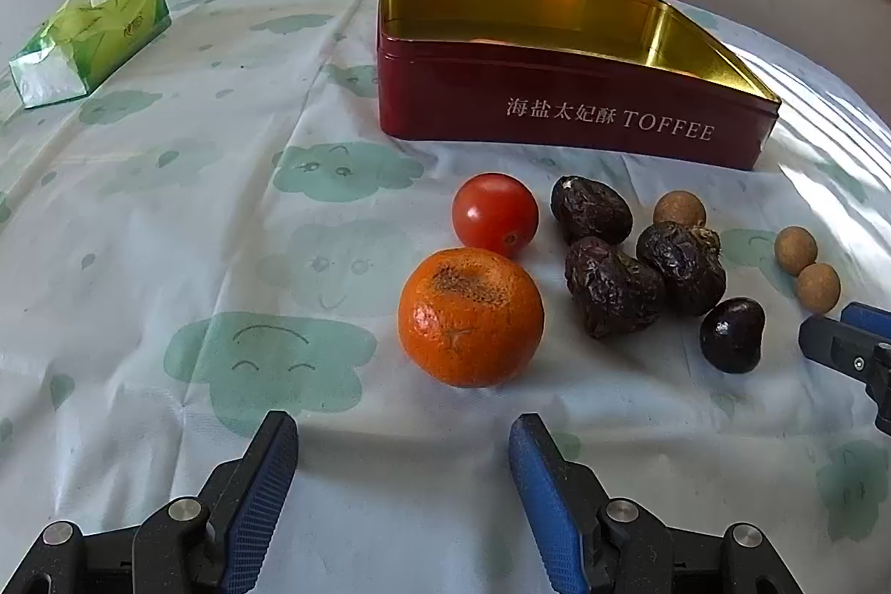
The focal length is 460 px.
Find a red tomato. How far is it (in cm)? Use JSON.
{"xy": [495, 210], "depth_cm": 14.9}
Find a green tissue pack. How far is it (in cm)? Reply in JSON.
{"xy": [117, 10], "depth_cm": 26.6}
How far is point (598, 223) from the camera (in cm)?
15.1
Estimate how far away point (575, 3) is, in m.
0.289
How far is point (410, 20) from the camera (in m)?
0.306
